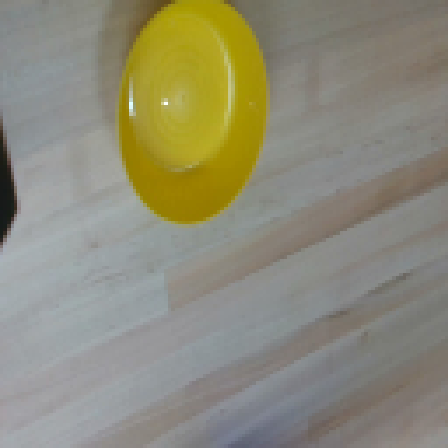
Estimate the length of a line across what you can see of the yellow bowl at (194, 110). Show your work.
Real size ~ 11.5 cm
Edge pixels: (120, 112), (264, 112)
Size in the image = 264 - 120 = 144 px
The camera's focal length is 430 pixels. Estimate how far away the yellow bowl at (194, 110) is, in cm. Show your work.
Distance from the camera = focal length * real size / size in the image = 430 * 11.5 / 144 = 34.3 cm
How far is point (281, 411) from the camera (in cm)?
50.6
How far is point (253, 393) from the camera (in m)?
0.483
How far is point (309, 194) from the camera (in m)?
0.428
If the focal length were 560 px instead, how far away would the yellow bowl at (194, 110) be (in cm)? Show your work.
Distance from the camera = focal length * real size / size in the image = 560 * 11.5 / 144 = 44.7 cm
